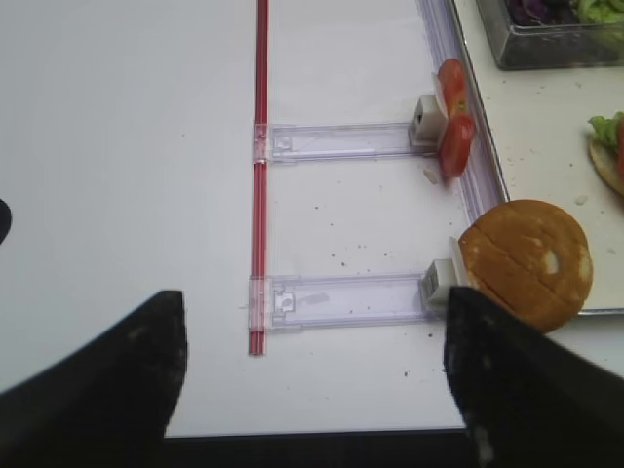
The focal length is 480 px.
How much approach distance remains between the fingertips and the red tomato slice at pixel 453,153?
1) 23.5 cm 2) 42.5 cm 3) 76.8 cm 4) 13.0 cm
1
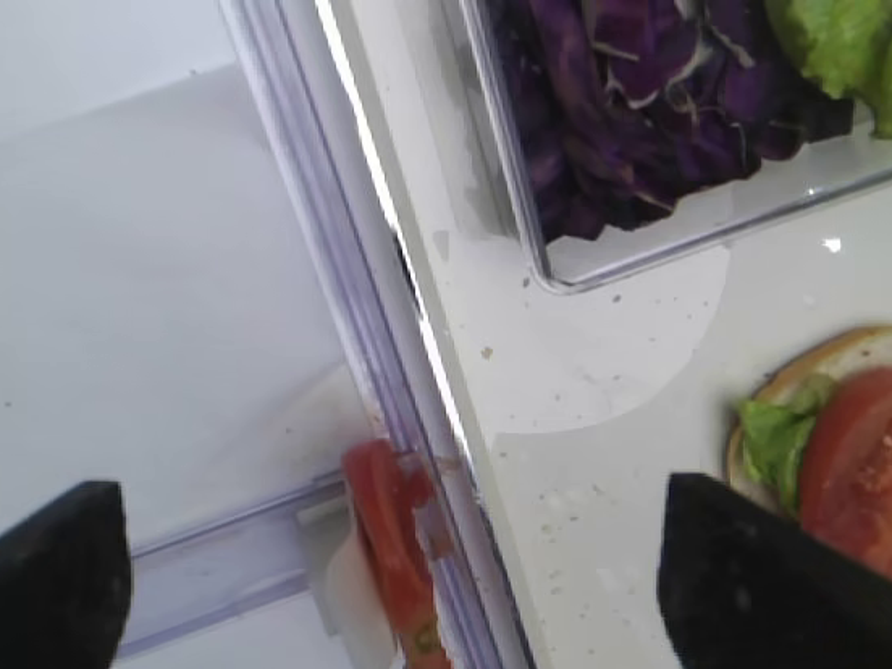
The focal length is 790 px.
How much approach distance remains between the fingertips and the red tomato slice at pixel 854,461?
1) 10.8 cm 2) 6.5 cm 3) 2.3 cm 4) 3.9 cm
1
